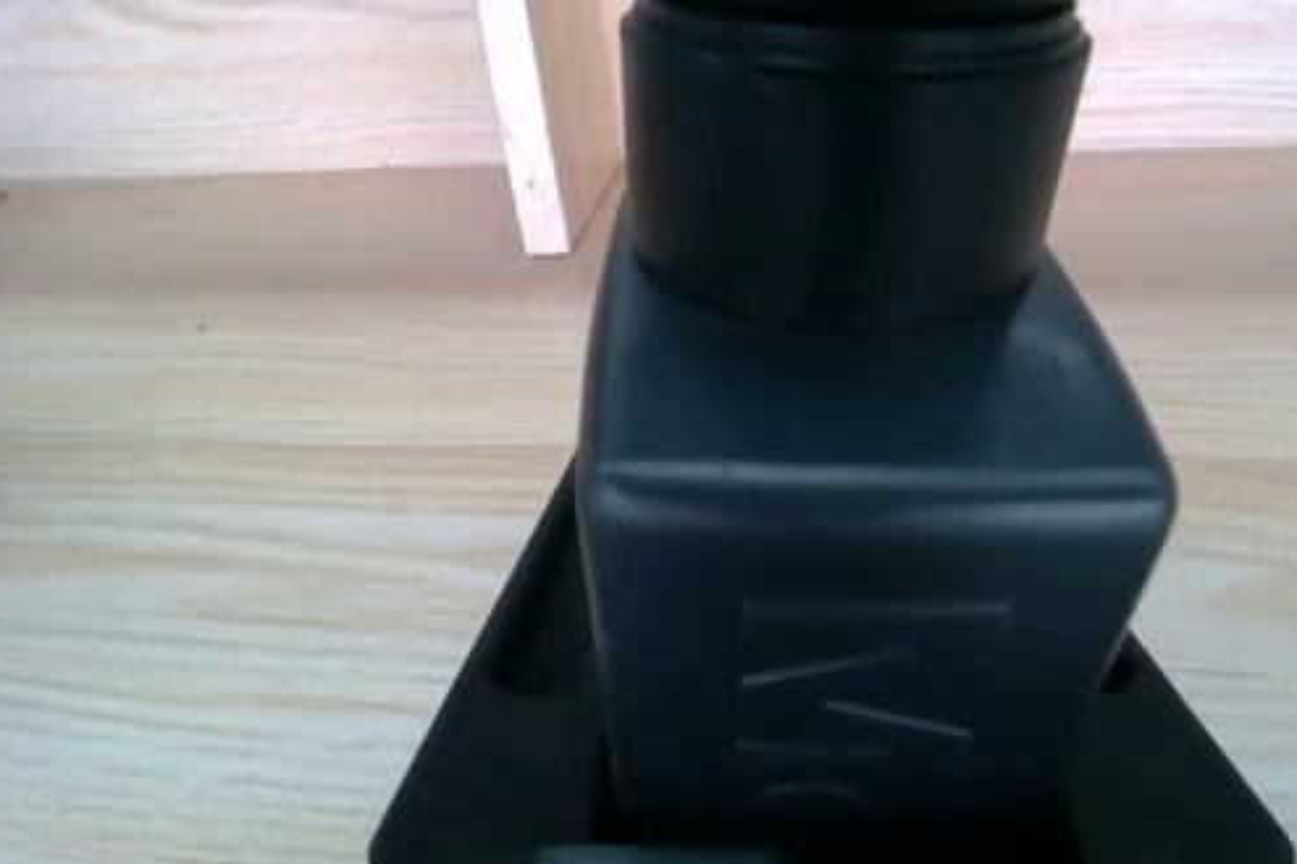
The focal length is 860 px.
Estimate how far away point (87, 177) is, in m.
0.44
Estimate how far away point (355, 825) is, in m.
0.15
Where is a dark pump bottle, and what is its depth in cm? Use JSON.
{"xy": [875, 497], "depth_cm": 5.3}
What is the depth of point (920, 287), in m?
0.06
